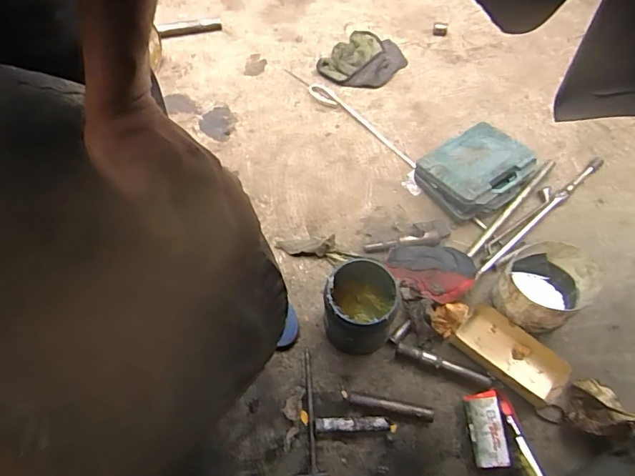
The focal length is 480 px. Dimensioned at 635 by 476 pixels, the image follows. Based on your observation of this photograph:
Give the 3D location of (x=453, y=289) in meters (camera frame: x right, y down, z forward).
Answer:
(0.275, 0.103, 0.963)

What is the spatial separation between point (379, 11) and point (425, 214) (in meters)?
0.70

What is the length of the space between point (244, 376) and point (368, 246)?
504mm

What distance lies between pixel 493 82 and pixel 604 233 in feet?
1.62

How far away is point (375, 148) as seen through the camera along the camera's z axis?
1.21 metres

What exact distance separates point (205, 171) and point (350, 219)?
29.88 inches

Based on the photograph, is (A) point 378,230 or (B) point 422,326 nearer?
(B) point 422,326

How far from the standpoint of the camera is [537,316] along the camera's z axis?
2.884ft

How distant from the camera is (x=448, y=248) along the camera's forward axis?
3.450ft

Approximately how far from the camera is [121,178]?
12.70 inches

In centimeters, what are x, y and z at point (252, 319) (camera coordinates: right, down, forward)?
(-7.2, 8.9, 52.4)

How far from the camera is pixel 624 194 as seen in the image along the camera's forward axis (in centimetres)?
117.2

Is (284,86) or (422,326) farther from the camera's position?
(284,86)

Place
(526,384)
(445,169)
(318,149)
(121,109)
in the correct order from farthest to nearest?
1. (318,149)
2. (445,169)
3. (526,384)
4. (121,109)

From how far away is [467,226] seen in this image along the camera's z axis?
43.37 inches

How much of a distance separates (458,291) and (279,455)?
465mm

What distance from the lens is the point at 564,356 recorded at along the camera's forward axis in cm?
94.9

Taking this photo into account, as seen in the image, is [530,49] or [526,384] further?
[530,49]

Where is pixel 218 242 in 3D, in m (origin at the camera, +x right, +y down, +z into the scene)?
(-0.081, 0.004, 0.390)

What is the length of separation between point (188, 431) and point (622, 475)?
699mm

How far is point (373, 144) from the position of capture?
3.973ft

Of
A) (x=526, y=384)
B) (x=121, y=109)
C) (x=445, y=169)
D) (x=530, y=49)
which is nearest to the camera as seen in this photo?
(x=121, y=109)

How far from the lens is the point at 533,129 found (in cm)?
124.9
